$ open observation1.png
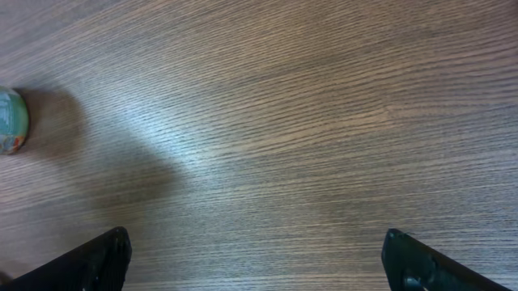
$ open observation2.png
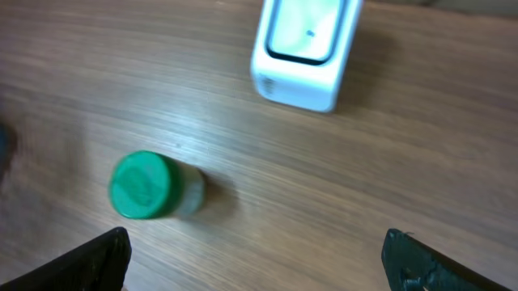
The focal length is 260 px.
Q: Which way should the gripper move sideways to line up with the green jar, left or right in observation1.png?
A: left
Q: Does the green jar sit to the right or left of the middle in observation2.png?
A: left
